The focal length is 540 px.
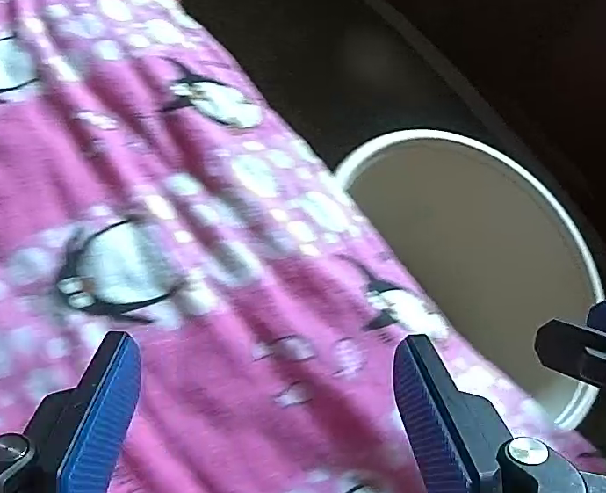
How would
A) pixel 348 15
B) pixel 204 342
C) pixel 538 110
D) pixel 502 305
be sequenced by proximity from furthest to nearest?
pixel 348 15, pixel 538 110, pixel 502 305, pixel 204 342

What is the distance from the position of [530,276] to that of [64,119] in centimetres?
42.5

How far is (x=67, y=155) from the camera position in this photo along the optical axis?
0.762 feet

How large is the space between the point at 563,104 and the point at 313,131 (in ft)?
1.697

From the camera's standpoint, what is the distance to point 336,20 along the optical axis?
121.5cm

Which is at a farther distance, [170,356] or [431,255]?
[431,255]

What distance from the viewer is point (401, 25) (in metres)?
1.229

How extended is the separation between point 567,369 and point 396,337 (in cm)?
7.4

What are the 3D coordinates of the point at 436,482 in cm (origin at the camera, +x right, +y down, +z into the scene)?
(2.4, 4.1, 8.6)

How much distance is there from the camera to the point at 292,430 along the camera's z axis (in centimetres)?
20.0

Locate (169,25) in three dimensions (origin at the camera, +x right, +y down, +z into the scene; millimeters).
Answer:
(-78, -130, 295)

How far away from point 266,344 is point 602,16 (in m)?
0.963

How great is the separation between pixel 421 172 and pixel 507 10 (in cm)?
74.6

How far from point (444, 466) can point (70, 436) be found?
2.42 inches

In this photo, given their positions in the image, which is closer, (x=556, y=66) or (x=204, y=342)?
(x=204, y=342)

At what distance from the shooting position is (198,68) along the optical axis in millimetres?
281

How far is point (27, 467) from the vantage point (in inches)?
2.73

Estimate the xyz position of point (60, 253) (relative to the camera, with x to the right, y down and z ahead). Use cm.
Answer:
(-10.1, 0.4, 21.1)

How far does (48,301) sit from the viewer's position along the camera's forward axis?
0.200 meters

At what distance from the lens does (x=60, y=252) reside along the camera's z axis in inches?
8.29

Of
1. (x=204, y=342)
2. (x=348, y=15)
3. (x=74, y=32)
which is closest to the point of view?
(x=204, y=342)

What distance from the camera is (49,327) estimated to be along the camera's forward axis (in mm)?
195

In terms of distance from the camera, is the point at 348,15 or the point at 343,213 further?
the point at 348,15
